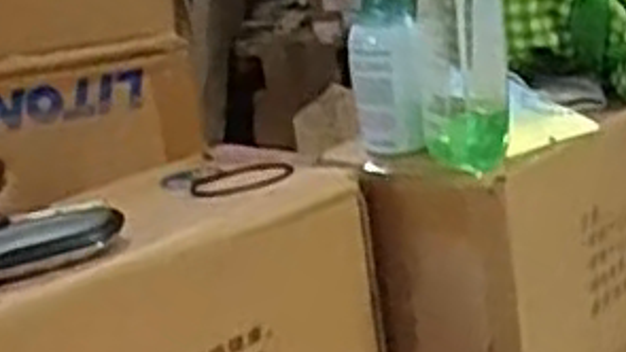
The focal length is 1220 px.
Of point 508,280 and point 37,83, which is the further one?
point 37,83

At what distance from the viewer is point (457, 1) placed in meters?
0.537

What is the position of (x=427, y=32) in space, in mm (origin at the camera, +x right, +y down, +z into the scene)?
(51, -64, 547)

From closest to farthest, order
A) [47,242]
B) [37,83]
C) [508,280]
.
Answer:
[47,242]
[508,280]
[37,83]

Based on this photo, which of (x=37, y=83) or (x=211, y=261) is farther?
(x=37, y=83)

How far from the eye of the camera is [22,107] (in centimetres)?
69.6

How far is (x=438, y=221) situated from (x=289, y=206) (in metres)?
0.072

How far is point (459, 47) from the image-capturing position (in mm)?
545

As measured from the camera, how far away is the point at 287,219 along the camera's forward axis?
51.8 centimetres

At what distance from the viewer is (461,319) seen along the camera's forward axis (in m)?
0.555

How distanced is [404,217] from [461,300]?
4.6 centimetres

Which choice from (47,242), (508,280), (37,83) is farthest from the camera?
(37,83)

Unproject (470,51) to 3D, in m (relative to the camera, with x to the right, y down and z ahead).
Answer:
(0.070, -0.056, 0.545)

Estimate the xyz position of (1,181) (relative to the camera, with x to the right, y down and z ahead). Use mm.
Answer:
(-173, 3, 705)

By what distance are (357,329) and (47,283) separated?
6.19 inches

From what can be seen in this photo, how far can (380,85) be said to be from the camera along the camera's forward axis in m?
0.567

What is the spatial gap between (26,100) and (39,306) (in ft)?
0.901

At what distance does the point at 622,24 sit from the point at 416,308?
18.5 centimetres

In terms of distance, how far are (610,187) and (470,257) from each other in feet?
0.314

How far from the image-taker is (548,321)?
0.553 m

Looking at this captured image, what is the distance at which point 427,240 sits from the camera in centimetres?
55.7

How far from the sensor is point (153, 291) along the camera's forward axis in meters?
0.477

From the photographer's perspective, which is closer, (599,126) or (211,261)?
(211,261)
